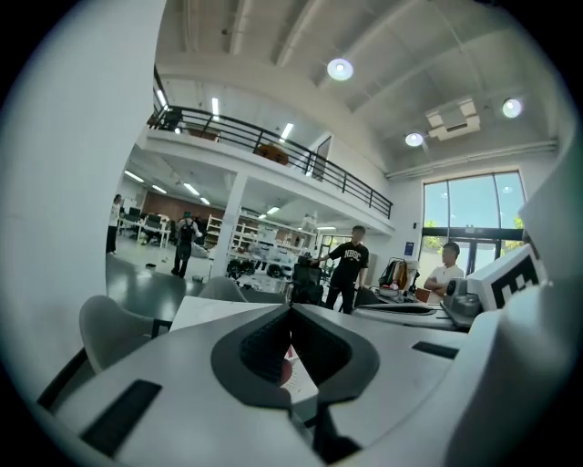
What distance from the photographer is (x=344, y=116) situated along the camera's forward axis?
3.574m

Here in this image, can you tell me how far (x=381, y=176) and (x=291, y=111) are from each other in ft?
13.156

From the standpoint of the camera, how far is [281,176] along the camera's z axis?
2838mm

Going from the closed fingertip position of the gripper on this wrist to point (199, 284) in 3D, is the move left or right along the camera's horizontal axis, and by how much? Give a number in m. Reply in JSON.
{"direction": "left", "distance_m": 1.842}

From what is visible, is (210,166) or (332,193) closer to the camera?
(210,166)

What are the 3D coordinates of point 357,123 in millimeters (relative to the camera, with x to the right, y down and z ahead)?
(2342, -3867, 3746)

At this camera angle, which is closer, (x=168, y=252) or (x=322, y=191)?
(x=322, y=191)

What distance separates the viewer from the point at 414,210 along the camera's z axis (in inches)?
151.22

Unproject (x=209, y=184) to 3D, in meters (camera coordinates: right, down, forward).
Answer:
(-2.684, -1.679, 4.103)

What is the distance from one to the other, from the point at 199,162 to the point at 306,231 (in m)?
2.777

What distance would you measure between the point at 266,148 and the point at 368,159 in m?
3.683

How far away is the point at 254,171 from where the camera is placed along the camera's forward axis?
8.576 feet

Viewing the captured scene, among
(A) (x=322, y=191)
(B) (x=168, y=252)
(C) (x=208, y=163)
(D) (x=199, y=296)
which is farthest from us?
(B) (x=168, y=252)

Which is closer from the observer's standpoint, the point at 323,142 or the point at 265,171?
the point at 265,171

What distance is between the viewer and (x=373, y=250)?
498.4 cm

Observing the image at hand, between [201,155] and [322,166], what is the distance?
294.2 centimetres

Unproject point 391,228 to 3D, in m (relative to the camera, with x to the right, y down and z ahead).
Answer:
(3.744, -0.231, 4.446)

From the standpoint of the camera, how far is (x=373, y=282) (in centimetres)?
465.1

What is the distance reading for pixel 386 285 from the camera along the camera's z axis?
3605 millimetres

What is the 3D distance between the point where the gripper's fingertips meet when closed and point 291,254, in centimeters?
305.8

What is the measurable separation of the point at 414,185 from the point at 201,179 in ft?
24.124

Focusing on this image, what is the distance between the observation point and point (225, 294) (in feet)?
3.483

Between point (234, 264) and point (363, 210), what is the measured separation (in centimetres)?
376.7

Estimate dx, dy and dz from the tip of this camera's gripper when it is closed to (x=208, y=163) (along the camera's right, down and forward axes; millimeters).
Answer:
(-1601, -1436, 2172)

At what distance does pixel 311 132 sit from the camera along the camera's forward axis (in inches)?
172.32

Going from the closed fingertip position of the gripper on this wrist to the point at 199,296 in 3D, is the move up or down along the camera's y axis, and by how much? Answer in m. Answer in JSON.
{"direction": "down", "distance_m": 0.429}

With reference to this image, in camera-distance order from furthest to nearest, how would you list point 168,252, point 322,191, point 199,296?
point 168,252, point 322,191, point 199,296
